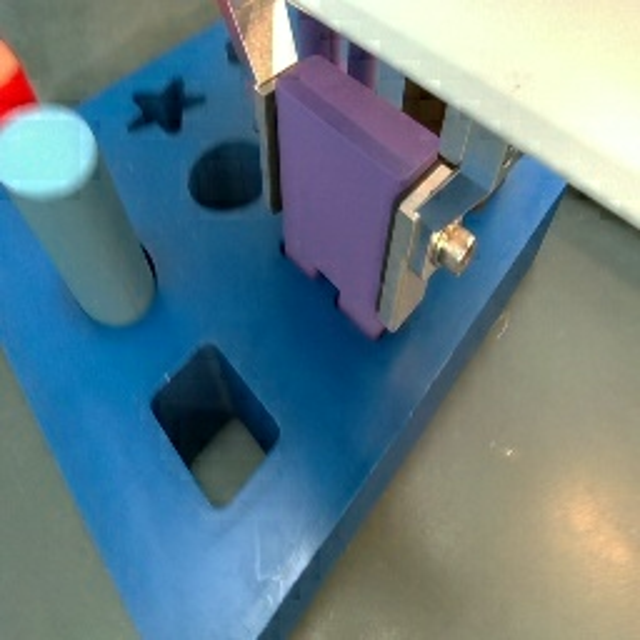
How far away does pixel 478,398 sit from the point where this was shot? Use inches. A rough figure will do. Pixel 478,398 sits about 7 in away.
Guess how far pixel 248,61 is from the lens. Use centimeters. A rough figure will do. 13 cm.
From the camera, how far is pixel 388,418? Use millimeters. The camera is 133 mm from pixel 388,418.
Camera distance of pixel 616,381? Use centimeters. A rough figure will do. It's about 19 cm away.
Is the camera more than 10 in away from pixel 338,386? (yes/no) No.
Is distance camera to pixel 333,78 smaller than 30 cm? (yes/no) Yes.
